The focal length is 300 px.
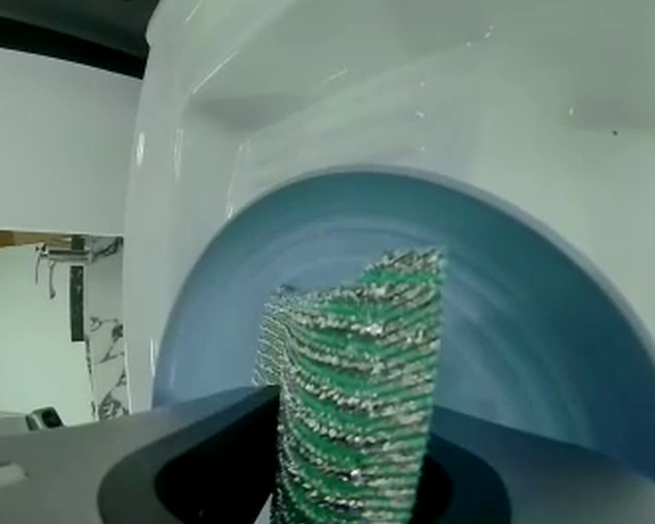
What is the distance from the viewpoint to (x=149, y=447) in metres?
0.059

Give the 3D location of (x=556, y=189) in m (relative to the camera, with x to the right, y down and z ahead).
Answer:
(0.091, -0.027, 0.100)

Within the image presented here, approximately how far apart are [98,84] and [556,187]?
20.80 inches

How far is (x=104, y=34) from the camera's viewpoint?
31.9 centimetres

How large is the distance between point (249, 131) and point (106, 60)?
39.7 centimetres

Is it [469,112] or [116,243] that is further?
[116,243]

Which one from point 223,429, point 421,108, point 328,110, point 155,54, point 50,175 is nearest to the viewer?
point 223,429

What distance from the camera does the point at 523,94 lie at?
10.5 centimetres

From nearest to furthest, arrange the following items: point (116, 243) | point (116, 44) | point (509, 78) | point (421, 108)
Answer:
point (509, 78)
point (421, 108)
point (116, 44)
point (116, 243)

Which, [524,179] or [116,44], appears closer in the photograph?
[524,179]

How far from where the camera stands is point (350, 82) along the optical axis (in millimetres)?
150

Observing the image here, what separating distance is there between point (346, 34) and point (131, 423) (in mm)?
172

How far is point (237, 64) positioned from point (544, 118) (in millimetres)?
161

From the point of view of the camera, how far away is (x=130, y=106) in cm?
36.3

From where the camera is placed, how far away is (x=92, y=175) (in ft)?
1.120

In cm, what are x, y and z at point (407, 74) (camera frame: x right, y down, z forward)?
(4.1, -9.2, 13.0)

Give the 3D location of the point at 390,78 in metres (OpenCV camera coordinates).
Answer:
(0.033, -0.094, 0.136)

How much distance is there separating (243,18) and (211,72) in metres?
0.041

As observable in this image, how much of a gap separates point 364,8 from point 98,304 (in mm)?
748

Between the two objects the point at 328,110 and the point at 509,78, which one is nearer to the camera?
the point at 509,78

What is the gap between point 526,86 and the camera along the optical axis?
10.3 cm

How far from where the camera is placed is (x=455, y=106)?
0.121 meters

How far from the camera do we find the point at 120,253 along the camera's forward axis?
1.998ft
